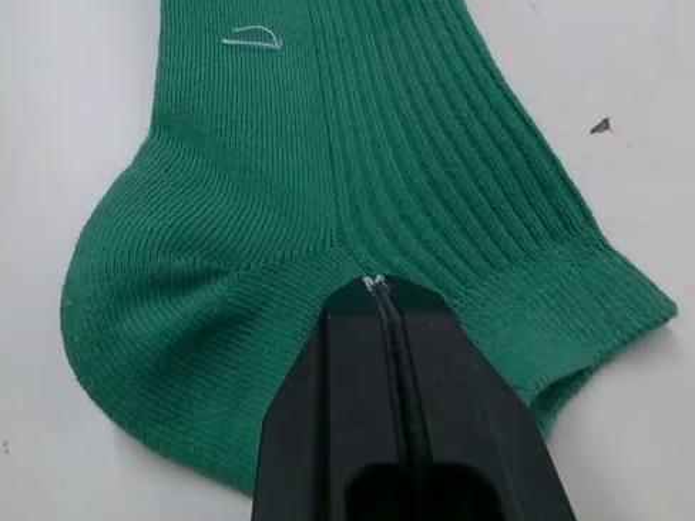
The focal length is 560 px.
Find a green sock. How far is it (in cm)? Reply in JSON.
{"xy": [361, 143], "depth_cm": 11.5}
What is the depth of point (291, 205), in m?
0.109
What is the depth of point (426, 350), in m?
0.069
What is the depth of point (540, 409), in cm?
9.2
